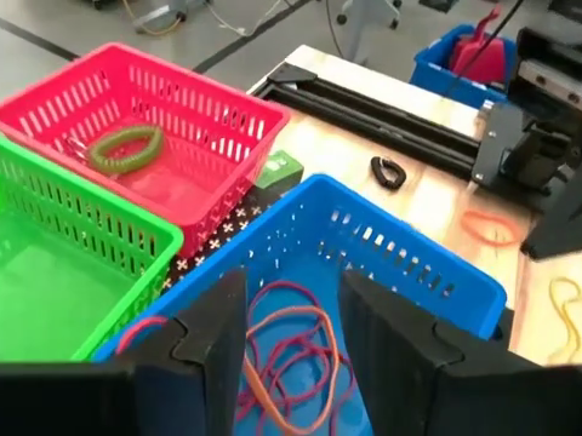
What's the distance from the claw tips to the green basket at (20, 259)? 19.7 centimeters.
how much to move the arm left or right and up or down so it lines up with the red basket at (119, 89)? 11.8 centimeters left / 4.9 centimeters up.
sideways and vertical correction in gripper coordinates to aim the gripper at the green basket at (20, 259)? 15.3 centimeters left / 4.6 centimeters down.
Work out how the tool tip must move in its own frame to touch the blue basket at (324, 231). 2.9 centimeters right / 3.1 centimeters down / 12.3 centimeters forward.
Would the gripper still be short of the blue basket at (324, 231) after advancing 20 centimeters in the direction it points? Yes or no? No.
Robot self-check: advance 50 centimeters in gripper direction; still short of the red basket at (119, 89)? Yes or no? No.
